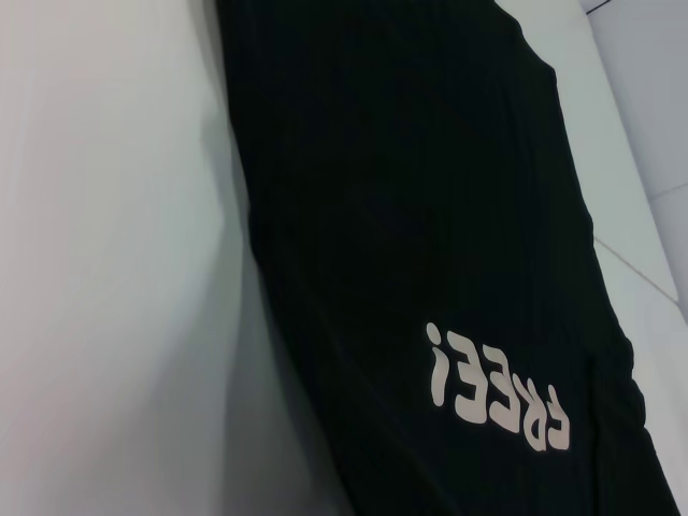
how far the spot at (411, 363) from the shirt at pixel (429, 216)
Measure in inches. Roughly 4.5 inches.
Say which is more distant from the camera: the spot at (350, 204) or the shirt at pixel (429, 216). The shirt at pixel (429, 216).
Find the depth of the spot at (411, 363). Measure in inches. Roughly 13.4 inches.
Tell me the distance from the viewpoint to the spot at (159, 209). Measure in inches. Roughly 9.9 inches.
Compare the depth of the spot at (541, 61) and the spot at (147, 343); which is closer to the camera? The spot at (147, 343).
Checking: how far is the spot at (76, 153) from my camera right now? Measure in inches. Roughly 9.1 inches.
